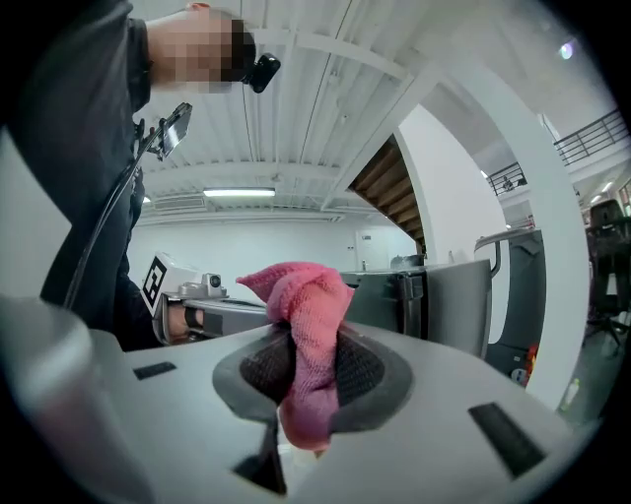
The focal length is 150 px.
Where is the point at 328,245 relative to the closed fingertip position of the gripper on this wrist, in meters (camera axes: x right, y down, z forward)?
(0.419, -0.129, 3.817)

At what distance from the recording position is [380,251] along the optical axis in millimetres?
4207

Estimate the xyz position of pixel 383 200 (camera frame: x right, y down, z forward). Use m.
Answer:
(1.344, -0.930, 2.647)

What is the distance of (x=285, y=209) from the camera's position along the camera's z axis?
3.669 meters

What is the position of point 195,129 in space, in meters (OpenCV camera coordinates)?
(-1.455, -1.478, 1.252)

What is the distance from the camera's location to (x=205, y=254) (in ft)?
10.582

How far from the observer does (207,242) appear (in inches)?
128.85

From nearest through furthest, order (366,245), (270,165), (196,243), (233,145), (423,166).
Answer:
(423,166) < (233,145) < (270,165) < (196,243) < (366,245)

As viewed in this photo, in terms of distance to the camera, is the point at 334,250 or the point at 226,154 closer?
the point at 226,154

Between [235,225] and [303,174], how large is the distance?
2.263 m

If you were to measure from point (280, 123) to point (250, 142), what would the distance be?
0.505 meters

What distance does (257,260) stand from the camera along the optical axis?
11.462 ft

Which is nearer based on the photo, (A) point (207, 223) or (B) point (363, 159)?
(B) point (363, 159)

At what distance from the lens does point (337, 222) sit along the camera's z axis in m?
4.079

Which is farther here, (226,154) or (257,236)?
(257,236)

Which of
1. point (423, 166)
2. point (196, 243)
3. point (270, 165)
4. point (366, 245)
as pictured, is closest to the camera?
point (423, 166)

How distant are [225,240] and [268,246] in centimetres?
110.6

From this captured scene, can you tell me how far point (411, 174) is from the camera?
48.45 inches

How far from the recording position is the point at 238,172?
6.794ft

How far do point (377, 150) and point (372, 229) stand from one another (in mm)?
2876

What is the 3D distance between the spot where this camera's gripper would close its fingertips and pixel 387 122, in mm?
1947

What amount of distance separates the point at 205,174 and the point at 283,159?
1289 mm

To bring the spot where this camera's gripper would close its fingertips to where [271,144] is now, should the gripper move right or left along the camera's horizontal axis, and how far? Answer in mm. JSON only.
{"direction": "left", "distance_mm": 572}

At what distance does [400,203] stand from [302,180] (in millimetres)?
1892

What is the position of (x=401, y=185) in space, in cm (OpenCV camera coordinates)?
(146.2, -104.2, 214.7)

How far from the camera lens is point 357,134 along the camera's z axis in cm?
161.0
